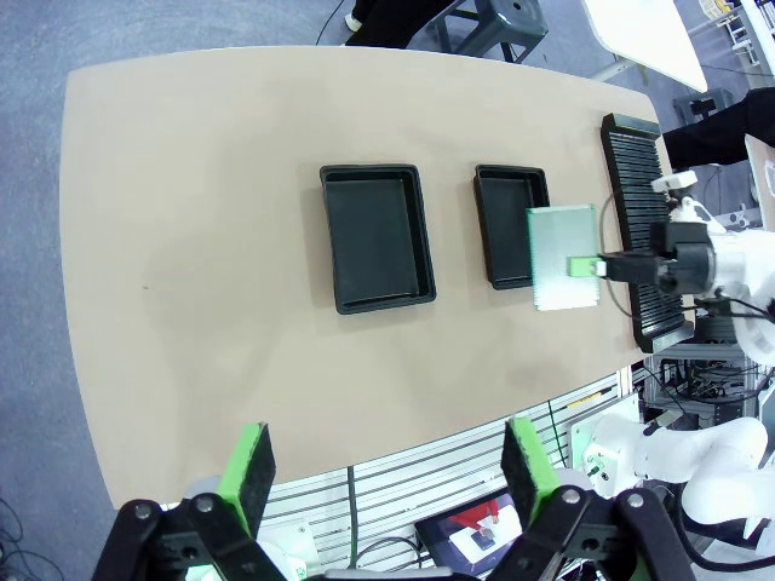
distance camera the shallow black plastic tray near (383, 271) 23.2in
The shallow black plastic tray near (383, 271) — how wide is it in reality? 5.0in
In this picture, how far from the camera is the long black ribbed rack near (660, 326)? 30.6in
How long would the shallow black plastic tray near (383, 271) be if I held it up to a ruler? 7.4in
